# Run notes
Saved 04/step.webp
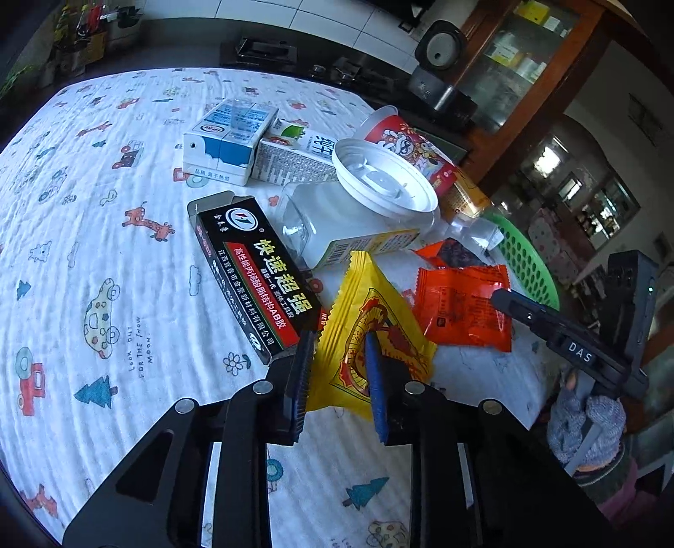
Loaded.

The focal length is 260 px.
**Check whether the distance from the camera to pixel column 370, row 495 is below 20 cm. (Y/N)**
Y

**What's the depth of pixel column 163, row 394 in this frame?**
10.2 cm

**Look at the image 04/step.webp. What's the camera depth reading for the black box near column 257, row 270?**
14.7 cm

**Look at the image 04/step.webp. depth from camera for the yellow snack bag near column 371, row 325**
11.6 cm

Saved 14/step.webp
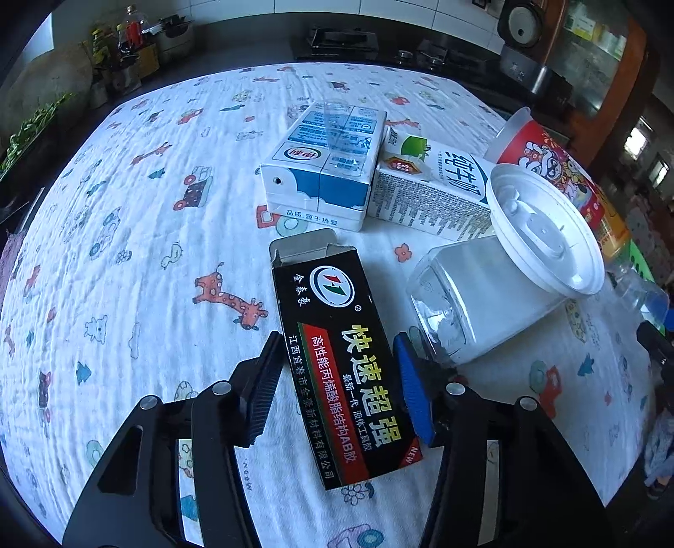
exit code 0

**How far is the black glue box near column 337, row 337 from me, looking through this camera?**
10.9 cm

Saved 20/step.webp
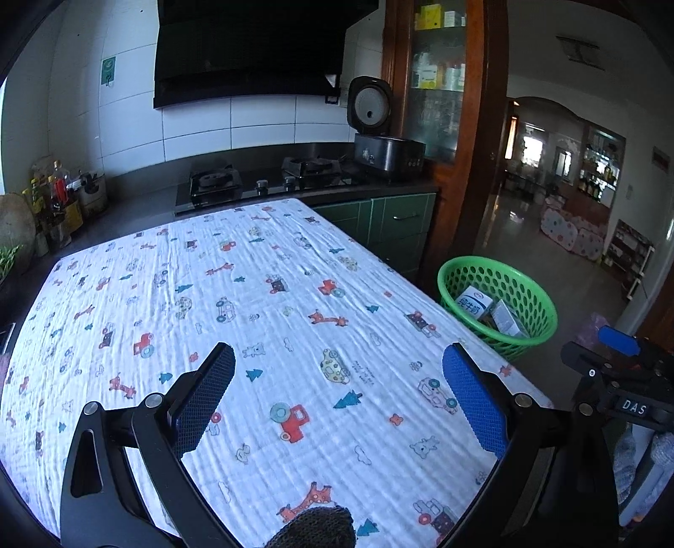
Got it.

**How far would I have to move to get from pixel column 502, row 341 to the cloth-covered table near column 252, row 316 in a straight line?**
38.1 cm

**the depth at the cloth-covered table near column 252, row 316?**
33.2 cm

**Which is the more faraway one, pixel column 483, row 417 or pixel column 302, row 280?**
pixel column 302, row 280

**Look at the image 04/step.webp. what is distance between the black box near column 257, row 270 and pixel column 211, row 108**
28.8 cm

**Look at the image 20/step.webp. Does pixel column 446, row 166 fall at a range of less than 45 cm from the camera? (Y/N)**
N

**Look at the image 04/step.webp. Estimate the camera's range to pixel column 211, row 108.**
27.5 cm

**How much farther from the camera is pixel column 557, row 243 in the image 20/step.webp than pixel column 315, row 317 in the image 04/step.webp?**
261.4 cm

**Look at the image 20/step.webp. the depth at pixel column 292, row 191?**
87.3 cm

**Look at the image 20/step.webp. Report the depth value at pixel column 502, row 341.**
34.8 cm

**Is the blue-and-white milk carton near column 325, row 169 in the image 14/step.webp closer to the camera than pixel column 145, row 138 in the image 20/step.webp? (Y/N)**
Y

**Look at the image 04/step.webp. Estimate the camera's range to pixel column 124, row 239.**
13.6 cm

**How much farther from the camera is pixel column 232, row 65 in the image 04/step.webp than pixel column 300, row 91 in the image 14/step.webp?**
18.7 cm

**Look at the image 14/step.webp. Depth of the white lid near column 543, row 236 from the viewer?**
11.4 cm

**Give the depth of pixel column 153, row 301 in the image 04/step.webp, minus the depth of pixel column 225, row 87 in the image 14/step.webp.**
-18.4 cm

